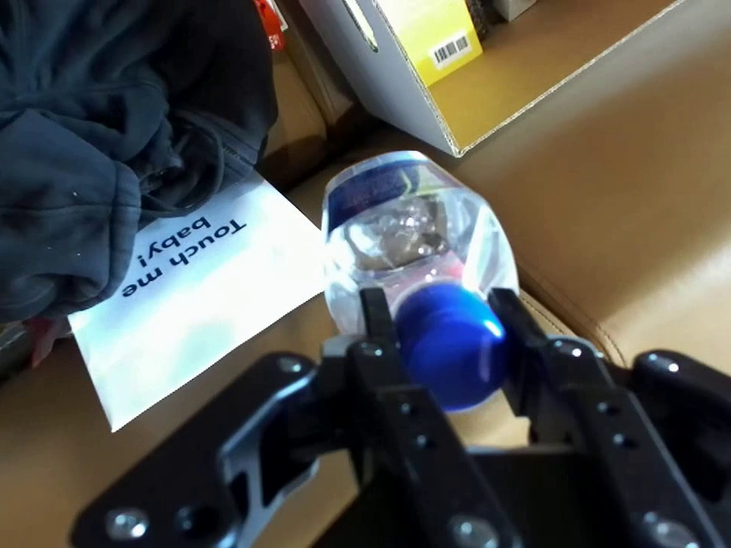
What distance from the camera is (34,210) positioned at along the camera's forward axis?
439mm

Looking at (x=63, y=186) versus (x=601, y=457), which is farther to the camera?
(x=63, y=186)

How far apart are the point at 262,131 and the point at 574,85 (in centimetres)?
31.4

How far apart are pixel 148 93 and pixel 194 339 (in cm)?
22.7

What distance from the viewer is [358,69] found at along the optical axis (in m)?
0.62

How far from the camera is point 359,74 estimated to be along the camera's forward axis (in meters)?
0.62

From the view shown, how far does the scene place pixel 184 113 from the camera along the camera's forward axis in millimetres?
510

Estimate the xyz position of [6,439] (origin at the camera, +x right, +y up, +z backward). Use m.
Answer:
(-0.315, -0.145, -0.476)

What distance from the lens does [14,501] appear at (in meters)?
0.41

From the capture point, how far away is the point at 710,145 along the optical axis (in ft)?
1.52

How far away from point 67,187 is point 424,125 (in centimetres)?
32.5

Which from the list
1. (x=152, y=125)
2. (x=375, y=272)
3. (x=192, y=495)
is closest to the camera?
(x=192, y=495)

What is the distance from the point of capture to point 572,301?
42.5 centimetres

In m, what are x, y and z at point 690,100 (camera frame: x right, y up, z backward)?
(0.280, 0.150, -0.497)

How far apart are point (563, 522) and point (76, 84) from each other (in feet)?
1.71

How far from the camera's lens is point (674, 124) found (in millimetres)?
489

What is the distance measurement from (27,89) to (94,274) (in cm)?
16.5

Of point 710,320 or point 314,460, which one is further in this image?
point 710,320

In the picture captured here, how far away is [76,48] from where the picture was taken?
1.529 ft

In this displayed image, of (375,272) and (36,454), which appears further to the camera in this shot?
(36,454)

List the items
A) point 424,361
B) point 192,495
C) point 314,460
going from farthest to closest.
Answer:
point 424,361 → point 314,460 → point 192,495

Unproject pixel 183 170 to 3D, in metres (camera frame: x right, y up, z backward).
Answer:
(-0.172, 0.097, -0.518)

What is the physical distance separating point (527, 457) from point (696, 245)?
39.5cm
